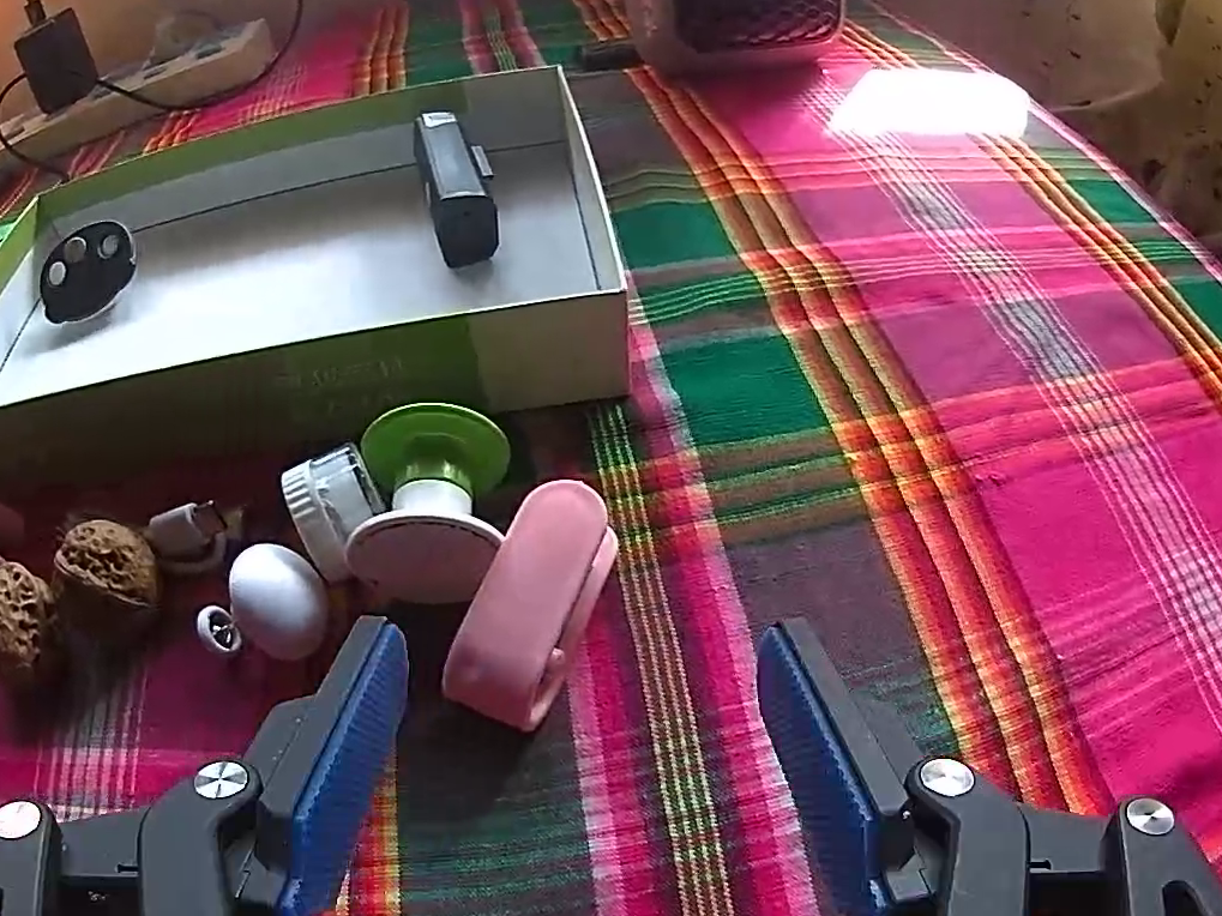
### Suppose the picture is shown in a mirror. Does the plaid cloth at (1000, 387) then appear on the left?
A) yes B) no
A

### If the robot shifts sideways to the camera's left, does it go toward or away from the plaid cloth at (1000, 387)?
A) away from B) toward
A

